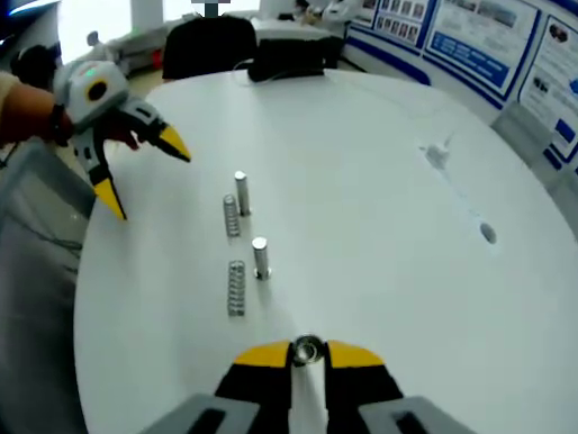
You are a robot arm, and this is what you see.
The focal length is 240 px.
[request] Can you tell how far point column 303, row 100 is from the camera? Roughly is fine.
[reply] About 0.49 m
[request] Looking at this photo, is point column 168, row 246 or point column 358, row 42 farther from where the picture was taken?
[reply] Point column 358, row 42
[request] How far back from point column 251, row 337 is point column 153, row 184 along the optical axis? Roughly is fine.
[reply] About 0.11 m
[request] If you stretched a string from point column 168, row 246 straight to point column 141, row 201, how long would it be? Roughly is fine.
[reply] About 0.10 m
